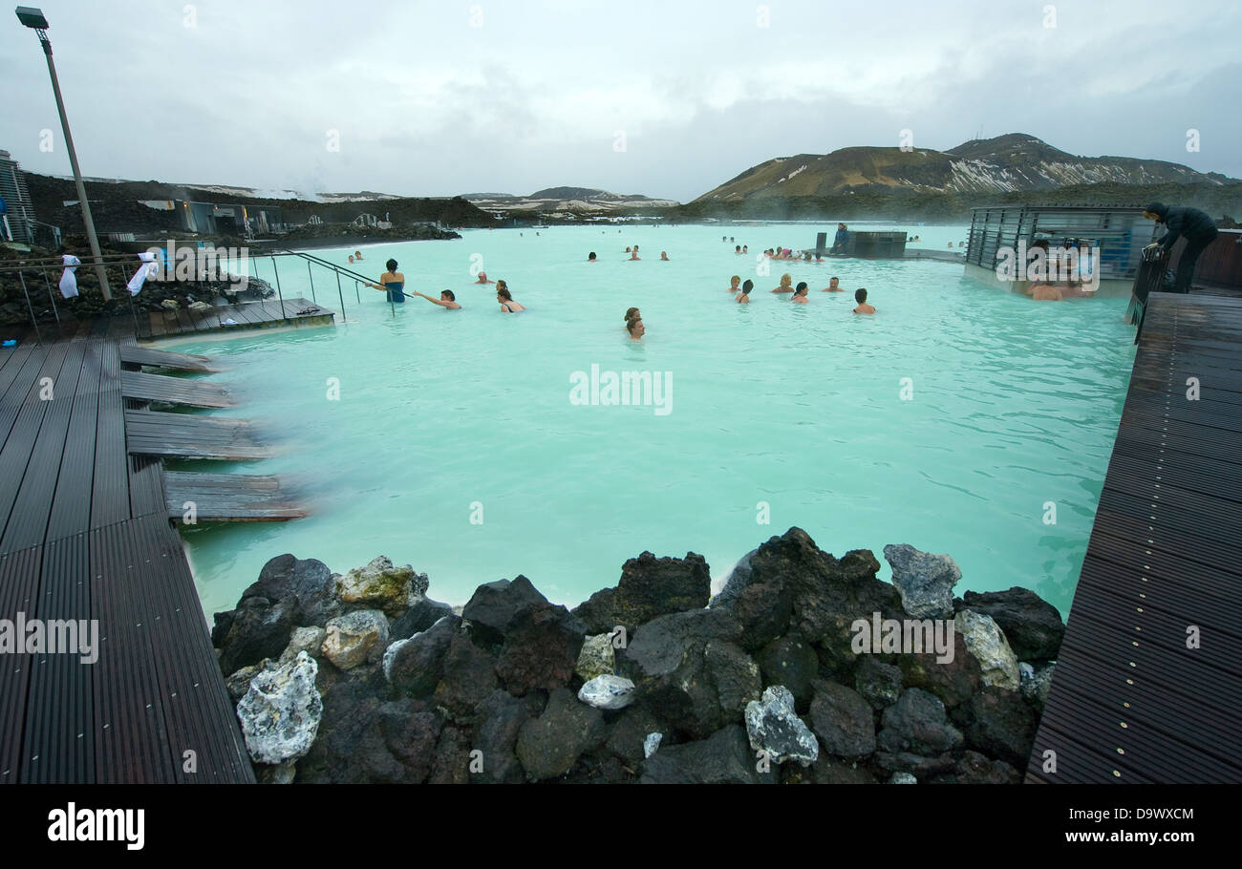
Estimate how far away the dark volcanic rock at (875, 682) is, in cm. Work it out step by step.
Edges: (879, 657), (879, 710)
Actual span ~ 28.0 cm
Span in pixels = 710 - 657 = 53 px
Focal length ~ 580 px
Depth = focal length * actual span / span in pixels = 580 * 28.0 / 53 = 306.4 cm
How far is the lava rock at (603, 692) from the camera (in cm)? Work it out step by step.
Edges: (579, 689), (633, 700)
Actual span ~ 28.7 cm
Span in pixels = sqrt((633 - 579)**2 + (700 - 689)**2) = 55 px
Depth = focal length * actual span / span in pixels = 580 * 28.7 / 55 = 302.7 cm
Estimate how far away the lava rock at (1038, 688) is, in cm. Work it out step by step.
Edges: (1040, 666), (1040, 714)
Actual span ~ 24.7 cm
Span in pixels = 714 - 666 = 48 px
Depth = focal length * actual span / span in pixels = 580 * 24.7 / 48 = 298.5 cm
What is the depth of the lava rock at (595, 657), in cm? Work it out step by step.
Edges: (588, 636), (588, 680)
Actual span ~ 25.3 cm
Span in pixels = 680 - 636 = 44 px
Depth = focal length * actual span / span in pixels = 580 * 25.3 / 44 = 333.5 cm
